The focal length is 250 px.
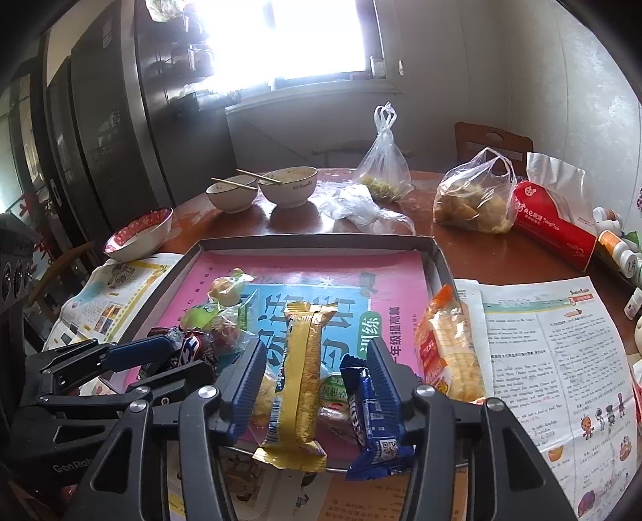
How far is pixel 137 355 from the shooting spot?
13.6 centimetres

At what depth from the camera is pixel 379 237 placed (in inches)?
10.37

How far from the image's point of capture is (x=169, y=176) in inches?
30.48

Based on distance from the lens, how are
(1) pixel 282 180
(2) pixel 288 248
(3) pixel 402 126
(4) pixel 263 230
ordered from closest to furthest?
(2) pixel 288 248, (4) pixel 263 230, (1) pixel 282 180, (3) pixel 402 126

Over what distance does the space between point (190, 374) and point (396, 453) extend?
0.12 meters

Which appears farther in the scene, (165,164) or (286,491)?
(165,164)

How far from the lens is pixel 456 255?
0.29 meters

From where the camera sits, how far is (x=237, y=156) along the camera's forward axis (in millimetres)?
1206

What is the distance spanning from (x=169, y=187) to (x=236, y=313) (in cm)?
88.3

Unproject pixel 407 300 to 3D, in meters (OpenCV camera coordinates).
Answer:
(0.083, 0.019, 0.219)

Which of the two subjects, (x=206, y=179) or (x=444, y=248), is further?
(x=206, y=179)

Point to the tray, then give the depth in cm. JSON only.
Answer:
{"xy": [317, 243], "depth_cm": 28.2}

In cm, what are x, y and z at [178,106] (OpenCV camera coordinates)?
(-54.2, -67.5, 66.2)

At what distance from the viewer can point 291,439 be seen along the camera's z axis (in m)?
0.11

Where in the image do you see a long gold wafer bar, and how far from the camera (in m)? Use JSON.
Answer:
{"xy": [301, 381], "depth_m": 0.125}

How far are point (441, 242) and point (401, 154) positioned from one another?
0.18 m

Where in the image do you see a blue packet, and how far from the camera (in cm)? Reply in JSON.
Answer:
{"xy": [369, 417], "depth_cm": 10.4}

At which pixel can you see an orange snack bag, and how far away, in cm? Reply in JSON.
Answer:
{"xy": [445, 349], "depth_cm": 13.6}

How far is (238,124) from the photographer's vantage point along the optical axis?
1088mm

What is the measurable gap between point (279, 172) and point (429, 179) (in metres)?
0.35

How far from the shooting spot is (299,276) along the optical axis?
0.878ft
